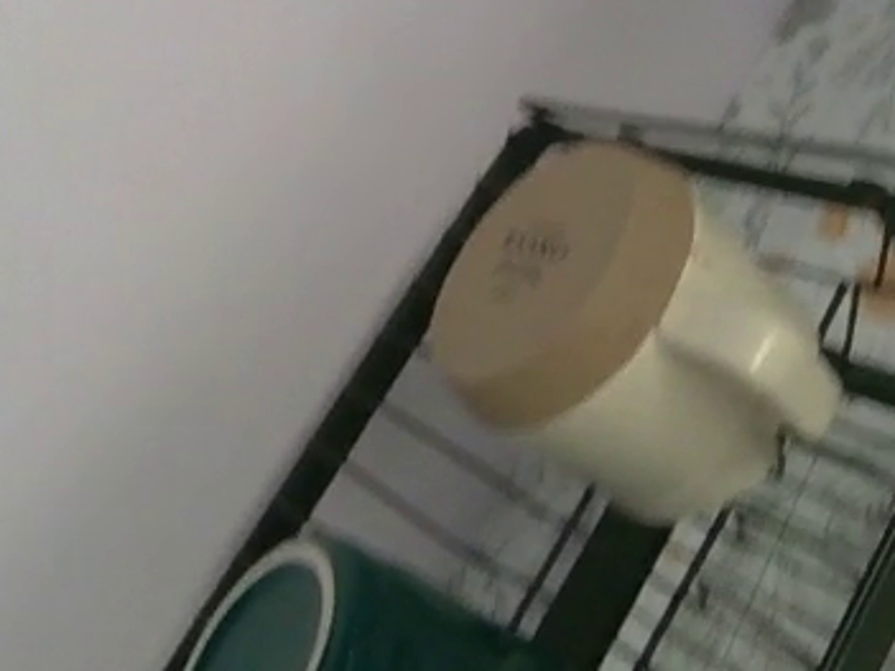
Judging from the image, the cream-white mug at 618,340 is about 113 mm long.
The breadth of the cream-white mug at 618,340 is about 81 mm.
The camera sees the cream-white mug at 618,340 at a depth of 290 mm.
